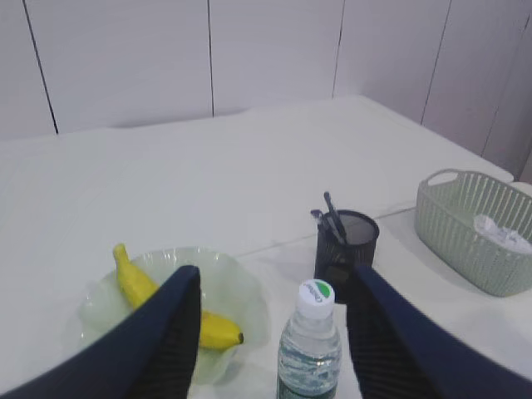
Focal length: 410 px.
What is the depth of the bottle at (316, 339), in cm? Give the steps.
Real size ≈ 5.3 cm
Opposite edges: (280, 338), (340, 340)
Size in pixels = √((340 − 280)² + (340 − 338)²) = 60 px
Depth = focal length × real size / size in pixels = 410 × 5.3 / 60 = 36.2 cm
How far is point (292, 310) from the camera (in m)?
0.563
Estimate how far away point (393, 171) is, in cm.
91.4
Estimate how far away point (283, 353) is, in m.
0.371
